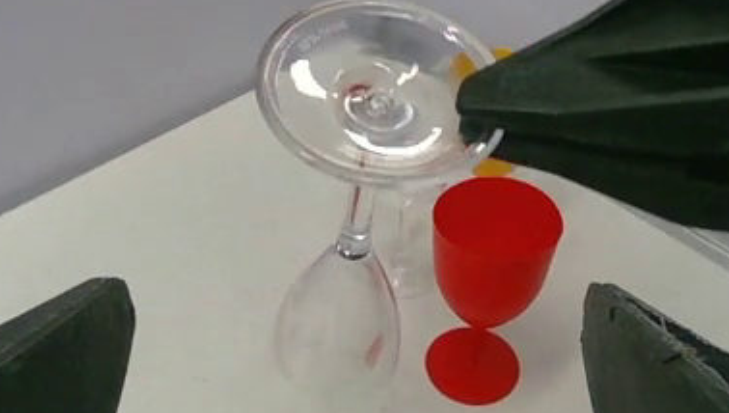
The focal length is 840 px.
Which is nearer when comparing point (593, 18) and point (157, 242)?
point (593, 18)

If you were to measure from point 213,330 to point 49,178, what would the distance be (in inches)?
9.89

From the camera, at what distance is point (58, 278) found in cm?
72.1

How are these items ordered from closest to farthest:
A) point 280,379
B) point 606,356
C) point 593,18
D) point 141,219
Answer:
point 606,356, point 593,18, point 280,379, point 141,219

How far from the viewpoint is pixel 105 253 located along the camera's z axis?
2.446 ft

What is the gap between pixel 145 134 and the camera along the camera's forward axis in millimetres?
865

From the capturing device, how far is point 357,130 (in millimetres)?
218

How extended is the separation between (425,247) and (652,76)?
54.3 cm

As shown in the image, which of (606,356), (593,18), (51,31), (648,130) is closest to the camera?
(606,356)

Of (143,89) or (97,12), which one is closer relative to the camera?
(97,12)

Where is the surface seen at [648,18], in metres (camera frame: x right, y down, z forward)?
(0.079, -0.052, 0.228)

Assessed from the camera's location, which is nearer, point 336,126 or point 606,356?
point 606,356

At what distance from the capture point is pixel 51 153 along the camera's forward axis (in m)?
0.792

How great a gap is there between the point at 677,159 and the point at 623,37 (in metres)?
0.036

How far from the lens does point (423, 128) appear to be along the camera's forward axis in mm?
222

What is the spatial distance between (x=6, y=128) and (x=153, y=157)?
0.146 metres

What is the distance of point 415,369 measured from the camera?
2.168ft

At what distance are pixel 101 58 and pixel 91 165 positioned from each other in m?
0.115

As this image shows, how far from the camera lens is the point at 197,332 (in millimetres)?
682

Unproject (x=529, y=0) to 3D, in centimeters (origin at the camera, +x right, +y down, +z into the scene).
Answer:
(17.5, -21.7, 87.8)

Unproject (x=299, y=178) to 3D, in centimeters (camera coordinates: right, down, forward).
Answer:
(-6.3, -2.8, 82.5)

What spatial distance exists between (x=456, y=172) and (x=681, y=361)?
11.9 cm

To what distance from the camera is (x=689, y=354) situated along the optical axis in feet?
0.337
